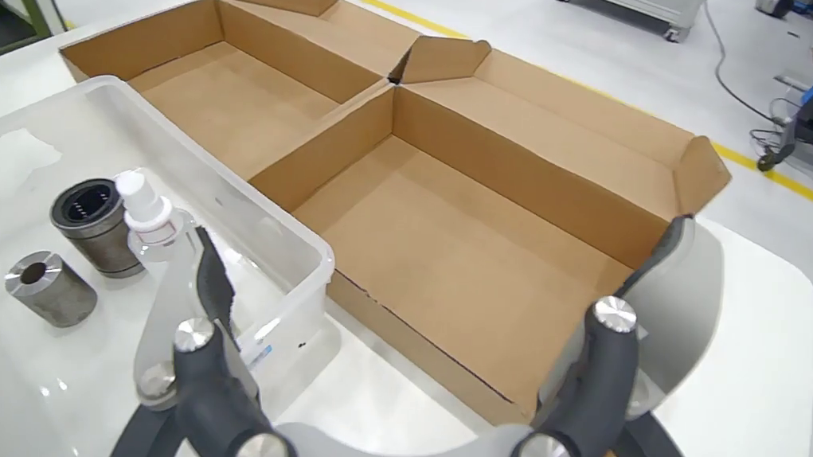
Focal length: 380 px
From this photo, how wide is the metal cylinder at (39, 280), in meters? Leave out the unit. 0.040
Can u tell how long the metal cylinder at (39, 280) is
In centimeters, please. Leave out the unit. 6.3
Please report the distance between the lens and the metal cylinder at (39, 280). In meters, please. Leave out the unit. 0.260
